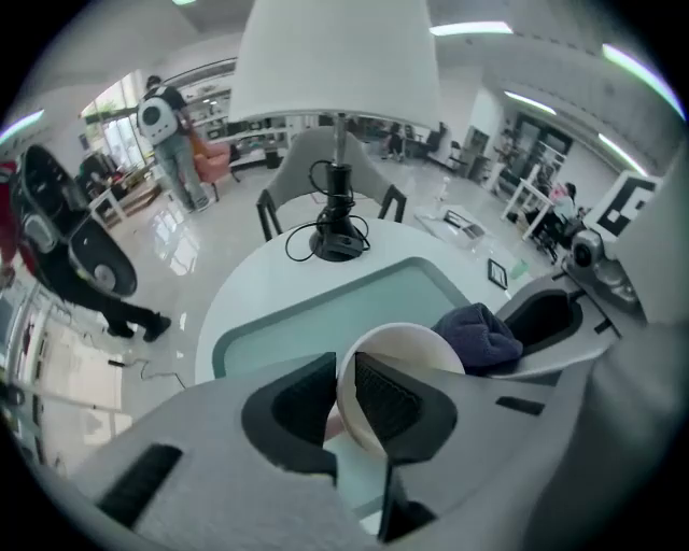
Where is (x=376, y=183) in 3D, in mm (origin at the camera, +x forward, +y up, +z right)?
(600, 364, 128)

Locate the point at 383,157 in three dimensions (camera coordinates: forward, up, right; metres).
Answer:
(3.127, 2.592, 0.873)

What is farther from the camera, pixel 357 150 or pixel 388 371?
pixel 357 150

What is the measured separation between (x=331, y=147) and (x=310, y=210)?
1018 mm

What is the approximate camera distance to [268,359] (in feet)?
0.525

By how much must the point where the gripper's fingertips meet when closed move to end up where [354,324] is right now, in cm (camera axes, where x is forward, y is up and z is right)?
(8.6, -0.9, 0.5)

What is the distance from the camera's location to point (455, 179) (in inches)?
117.86

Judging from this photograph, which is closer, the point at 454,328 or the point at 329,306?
the point at 454,328

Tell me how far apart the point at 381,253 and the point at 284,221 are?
4.402 feet

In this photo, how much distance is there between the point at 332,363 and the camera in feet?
0.331

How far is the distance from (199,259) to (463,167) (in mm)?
5123

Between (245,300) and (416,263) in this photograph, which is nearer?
(245,300)

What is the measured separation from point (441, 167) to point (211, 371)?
197.32 inches

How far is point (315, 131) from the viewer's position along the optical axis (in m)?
0.505

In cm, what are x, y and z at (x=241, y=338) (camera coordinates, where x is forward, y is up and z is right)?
(17.1, -7.8, -12.4)

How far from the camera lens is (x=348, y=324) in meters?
0.195

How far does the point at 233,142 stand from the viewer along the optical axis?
193.8cm

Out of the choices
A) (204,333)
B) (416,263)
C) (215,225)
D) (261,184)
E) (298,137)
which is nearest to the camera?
(204,333)

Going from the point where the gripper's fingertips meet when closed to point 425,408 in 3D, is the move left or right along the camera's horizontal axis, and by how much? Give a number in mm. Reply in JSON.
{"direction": "right", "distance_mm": 21}

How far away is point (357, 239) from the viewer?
267 mm

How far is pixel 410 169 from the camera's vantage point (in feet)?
9.402

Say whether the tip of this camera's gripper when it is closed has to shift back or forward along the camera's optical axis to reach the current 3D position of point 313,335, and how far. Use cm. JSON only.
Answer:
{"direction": "forward", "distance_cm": 7.4}

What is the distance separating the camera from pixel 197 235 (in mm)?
1219

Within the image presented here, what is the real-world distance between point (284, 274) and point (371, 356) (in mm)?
175

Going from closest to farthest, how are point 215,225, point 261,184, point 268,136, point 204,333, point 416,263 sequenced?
point 204,333 → point 416,263 → point 215,225 → point 261,184 → point 268,136

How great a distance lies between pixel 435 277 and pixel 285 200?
1.968 feet

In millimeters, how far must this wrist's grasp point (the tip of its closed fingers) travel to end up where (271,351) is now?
112
